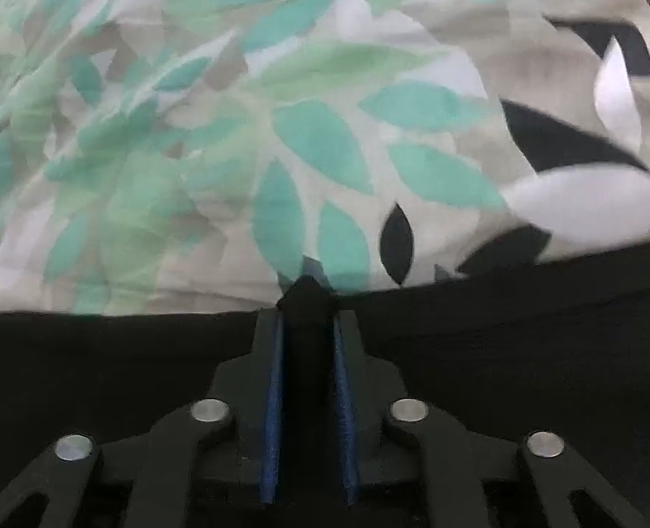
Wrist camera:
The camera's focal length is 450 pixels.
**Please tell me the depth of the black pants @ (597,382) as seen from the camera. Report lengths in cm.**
9.1 centimetres

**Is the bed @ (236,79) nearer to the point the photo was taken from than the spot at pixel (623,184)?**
no

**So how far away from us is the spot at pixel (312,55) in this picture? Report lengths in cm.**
11.7 centimetres

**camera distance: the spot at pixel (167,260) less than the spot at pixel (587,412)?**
no

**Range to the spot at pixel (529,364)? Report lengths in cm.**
9.4 centimetres

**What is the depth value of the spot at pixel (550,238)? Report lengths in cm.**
9.7 centimetres

